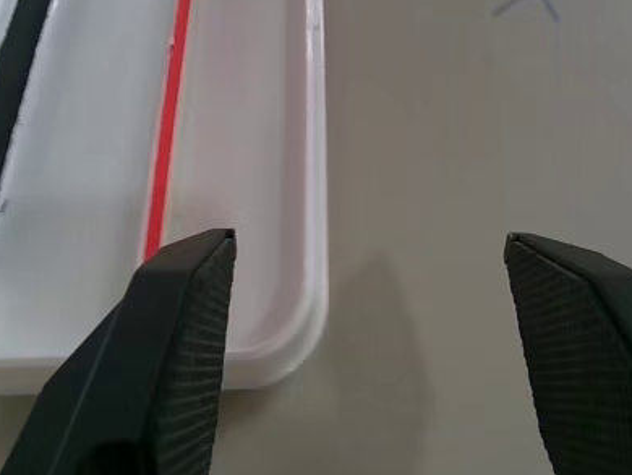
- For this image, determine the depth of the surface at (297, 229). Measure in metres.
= 0.16
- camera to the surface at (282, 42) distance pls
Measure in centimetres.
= 19
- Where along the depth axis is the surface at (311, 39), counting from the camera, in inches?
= 7
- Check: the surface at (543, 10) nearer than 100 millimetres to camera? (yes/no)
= no
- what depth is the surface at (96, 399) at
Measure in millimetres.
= 62
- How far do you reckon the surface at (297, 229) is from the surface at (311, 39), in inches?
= 2
